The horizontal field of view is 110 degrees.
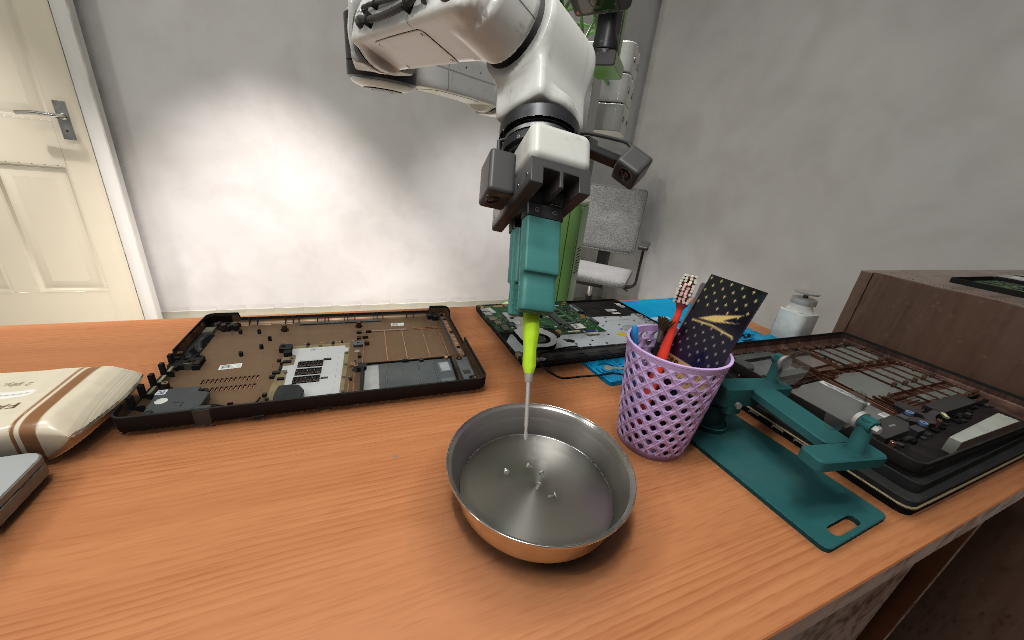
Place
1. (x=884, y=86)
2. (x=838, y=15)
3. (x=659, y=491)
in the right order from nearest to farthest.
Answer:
1. (x=659, y=491)
2. (x=884, y=86)
3. (x=838, y=15)

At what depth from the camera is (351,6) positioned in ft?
1.334

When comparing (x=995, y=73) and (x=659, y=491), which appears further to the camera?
(x=995, y=73)

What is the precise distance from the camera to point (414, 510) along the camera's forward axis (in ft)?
0.934

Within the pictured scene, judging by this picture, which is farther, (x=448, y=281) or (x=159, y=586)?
(x=448, y=281)

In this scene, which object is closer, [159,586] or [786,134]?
[159,586]

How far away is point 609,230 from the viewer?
8.217 ft

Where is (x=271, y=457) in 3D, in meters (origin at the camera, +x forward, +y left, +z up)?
(0.318, 0.211, -0.120)

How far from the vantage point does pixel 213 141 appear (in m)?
1.837

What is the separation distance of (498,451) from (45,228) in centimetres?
255.9

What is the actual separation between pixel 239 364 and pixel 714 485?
1.770 ft

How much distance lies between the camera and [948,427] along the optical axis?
418 mm

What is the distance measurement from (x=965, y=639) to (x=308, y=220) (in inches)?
105.82

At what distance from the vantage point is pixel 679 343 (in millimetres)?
383

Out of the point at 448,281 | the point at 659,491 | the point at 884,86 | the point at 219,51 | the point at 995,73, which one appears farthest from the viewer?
the point at 448,281

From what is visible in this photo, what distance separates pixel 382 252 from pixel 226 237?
81.6cm

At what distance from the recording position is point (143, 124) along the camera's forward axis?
1.722m

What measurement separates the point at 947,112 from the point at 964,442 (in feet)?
5.336

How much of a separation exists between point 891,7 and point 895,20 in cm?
5.7

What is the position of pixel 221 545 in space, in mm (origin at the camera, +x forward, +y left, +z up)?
(245, 196, -152)

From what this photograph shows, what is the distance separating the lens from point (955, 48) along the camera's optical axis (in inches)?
48.88

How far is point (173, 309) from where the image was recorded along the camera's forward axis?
2050 mm

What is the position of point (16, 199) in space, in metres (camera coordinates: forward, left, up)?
(1.598, 2.177, 0.529)
